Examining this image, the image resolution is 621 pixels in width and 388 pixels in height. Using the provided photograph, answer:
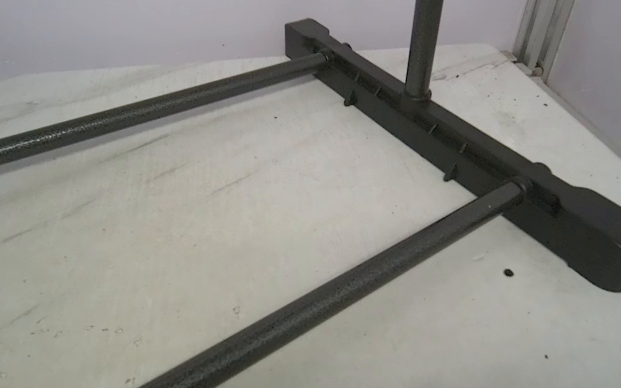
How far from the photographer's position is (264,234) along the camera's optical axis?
222 millimetres

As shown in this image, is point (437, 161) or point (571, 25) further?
point (571, 25)

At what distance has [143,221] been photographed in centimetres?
23.2

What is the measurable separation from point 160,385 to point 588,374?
0.555 ft

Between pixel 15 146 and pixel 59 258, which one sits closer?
pixel 59 258

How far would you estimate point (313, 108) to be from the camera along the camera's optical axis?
322 mm

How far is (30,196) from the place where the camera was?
0.25 metres

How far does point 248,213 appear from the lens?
0.23m

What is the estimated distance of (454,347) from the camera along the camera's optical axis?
16.8 centimetres

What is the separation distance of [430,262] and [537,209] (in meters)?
0.06

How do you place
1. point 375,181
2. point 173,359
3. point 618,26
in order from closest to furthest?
point 173,359 < point 375,181 < point 618,26

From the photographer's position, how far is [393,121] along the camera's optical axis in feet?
0.94

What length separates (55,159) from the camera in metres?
0.28

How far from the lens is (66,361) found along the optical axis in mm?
171

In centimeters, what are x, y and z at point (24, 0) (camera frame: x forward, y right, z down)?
(35.8, -22.0, -13.8)

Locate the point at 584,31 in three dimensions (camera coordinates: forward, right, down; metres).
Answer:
(0.381, 0.258, -0.141)

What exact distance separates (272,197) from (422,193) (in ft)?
0.29

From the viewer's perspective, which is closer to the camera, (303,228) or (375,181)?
(303,228)

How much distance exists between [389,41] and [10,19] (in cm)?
32.1

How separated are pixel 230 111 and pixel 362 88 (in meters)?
0.10

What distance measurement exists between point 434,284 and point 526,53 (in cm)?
34.0

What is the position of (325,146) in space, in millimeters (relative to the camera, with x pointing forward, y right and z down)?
(283, 12, -28)

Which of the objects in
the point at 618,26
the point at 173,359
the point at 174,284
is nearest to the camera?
the point at 173,359
